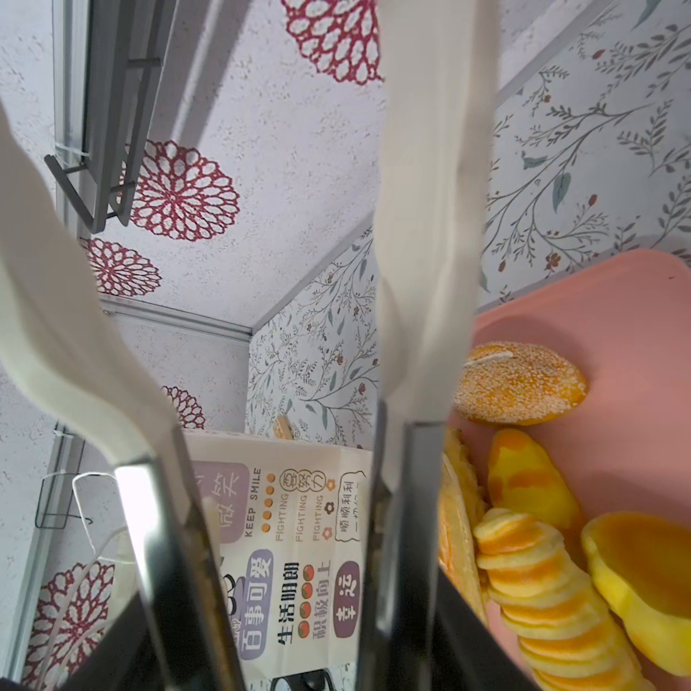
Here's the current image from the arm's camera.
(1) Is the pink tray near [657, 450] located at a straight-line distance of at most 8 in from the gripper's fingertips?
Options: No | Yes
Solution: No
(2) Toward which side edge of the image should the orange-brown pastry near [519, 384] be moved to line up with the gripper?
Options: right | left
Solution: left
